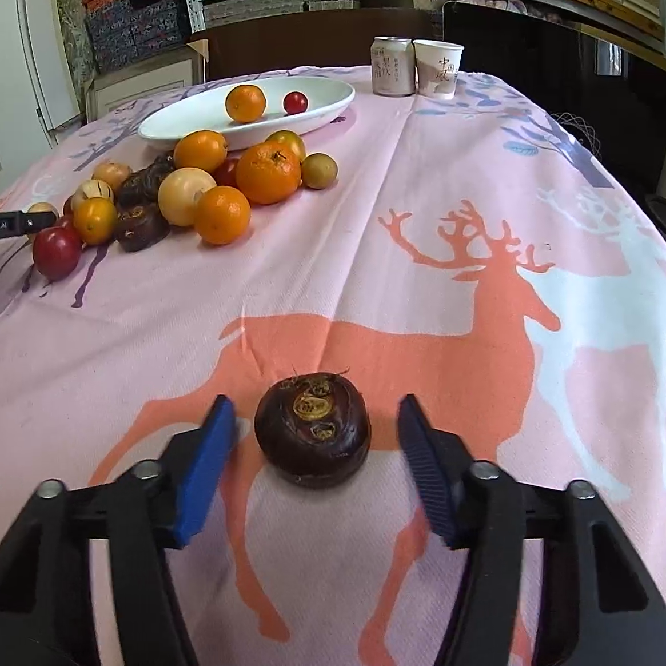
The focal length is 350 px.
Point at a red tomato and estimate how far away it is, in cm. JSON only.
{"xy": [56, 246], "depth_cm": 19.5}
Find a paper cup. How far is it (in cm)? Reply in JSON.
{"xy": [437, 58], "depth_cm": 36.2}
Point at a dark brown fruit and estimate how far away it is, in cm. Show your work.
Position in the image: (310, 419)
Edges: (258, 442), (368, 420)
Size in the image = √((368 − 258)² + (442 − 420)²) = 112 px
Real size ≈ 3.7 cm
Depth = focal length × real size / size in the image = 350 × 3.7 / 112 = 11.6 cm
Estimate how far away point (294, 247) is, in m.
0.201
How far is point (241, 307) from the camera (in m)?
0.171
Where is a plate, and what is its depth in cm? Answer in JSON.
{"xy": [240, 135], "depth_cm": 27.6}
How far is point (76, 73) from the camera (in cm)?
105.8
